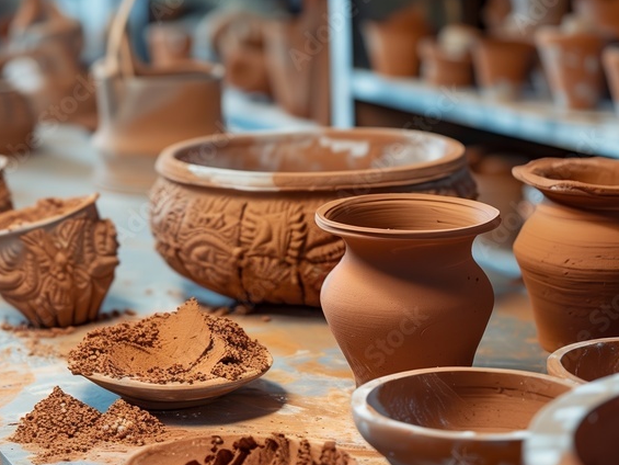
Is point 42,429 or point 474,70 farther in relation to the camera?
point 474,70

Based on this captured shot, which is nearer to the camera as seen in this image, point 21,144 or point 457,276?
point 457,276

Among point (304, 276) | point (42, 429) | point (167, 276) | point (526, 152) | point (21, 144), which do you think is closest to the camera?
point (42, 429)

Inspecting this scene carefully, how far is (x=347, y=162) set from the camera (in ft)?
8.33

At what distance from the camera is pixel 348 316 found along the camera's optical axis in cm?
173

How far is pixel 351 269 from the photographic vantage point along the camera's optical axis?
69.1 inches

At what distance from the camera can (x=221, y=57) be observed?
5.19 m

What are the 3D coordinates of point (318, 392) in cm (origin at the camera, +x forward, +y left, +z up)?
(186, -1, -24)

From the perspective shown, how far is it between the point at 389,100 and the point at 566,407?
3077 millimetres

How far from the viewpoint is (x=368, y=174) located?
2109 millimetres

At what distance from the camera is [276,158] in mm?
2555

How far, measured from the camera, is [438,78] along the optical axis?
403cm

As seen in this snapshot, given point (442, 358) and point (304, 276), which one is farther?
point (304, 276)

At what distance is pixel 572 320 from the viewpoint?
1.92m

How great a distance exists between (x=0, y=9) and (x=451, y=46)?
4.74 metres

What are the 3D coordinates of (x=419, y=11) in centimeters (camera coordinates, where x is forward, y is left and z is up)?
(431, -39, 79)

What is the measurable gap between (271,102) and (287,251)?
3.01m

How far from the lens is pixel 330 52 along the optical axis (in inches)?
177

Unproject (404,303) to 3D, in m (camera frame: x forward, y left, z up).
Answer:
(1.70, -0.13, -0.10)

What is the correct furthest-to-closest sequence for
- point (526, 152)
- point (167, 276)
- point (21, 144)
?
point (526, 152) > point (21, 144) > point (167, 276)

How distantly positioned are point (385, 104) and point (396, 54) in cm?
26

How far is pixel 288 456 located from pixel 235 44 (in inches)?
145

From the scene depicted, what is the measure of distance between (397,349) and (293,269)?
1.43 ft
